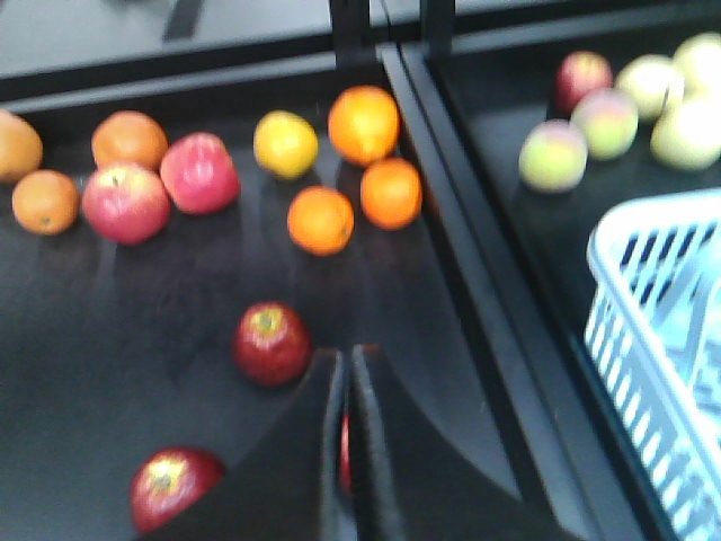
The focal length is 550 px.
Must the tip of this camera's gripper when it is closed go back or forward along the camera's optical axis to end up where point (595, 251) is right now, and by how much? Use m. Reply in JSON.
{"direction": "forward", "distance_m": 0.311}

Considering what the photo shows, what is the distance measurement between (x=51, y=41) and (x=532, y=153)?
35.86 inches

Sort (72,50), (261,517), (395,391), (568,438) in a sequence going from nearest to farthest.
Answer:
(261,517)
(395,391)
(568,438)
(72,50)

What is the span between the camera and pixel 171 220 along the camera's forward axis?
2.332ft

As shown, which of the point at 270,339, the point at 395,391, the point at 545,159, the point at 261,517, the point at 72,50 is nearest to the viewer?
the point at 261,517

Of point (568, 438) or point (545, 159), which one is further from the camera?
point (545, 159)

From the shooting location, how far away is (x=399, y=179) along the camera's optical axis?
62.8cm

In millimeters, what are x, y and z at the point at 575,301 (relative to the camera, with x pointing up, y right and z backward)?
(-57, 235, -586)

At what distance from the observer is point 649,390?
41.4 centimetres

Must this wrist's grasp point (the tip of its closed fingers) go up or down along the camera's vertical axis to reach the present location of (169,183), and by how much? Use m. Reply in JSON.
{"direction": "up", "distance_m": 0.105}

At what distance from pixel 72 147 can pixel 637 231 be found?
74.6cm

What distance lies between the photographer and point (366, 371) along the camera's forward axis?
10.4 centimetres

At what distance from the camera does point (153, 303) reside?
624 mm

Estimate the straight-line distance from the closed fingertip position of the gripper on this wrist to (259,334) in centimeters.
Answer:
38.7

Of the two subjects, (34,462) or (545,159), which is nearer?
(34,462)

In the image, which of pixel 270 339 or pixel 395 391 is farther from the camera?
pixel 270 339

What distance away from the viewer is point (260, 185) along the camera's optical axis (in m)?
0.742

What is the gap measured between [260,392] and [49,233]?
364mm

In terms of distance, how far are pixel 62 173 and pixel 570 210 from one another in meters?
0.678

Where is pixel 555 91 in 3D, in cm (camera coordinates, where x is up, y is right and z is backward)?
(21.3, 28.3, -77.1)

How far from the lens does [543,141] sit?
0.656 m

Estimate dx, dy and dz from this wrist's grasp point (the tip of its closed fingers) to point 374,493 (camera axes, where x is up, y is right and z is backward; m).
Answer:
(-0.004, 0.003, 0.043)

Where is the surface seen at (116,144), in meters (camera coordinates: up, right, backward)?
(0.128, -0.291, -0.701)

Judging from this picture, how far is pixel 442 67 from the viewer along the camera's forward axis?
81.2cm

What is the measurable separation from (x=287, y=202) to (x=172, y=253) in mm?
154

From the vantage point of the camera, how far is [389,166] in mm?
644

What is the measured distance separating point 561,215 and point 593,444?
0.316m
